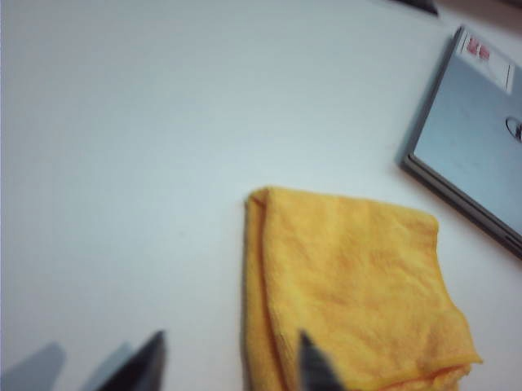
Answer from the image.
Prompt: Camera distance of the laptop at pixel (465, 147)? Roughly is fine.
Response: ~15 in

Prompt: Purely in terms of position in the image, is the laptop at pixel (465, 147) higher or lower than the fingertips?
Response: higher

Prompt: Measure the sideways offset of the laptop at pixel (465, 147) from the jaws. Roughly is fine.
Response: right 8 in

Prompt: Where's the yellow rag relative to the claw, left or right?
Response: right

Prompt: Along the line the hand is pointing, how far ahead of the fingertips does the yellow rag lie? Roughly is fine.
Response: ~5 in

